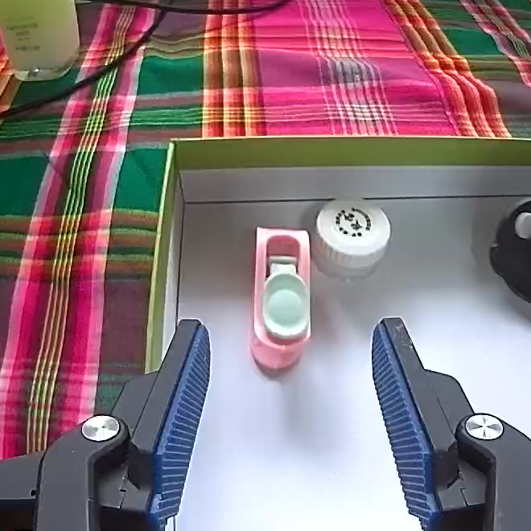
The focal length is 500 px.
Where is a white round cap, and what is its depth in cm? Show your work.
Location: (354, 231)
Edges: (347, 276), (355, 199)
Span in pixels = sqrt((355 - 347)**2 + (276 - 199)**2) = 77 px
Actual span ~ 2.8 cm
Distance from the camera = focal length * actual span / span in pixels = 500 * 2.8 / 77 = 18.2 cm
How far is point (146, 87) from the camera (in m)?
0.252
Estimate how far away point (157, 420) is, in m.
0.080
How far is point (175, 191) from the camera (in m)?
0.180
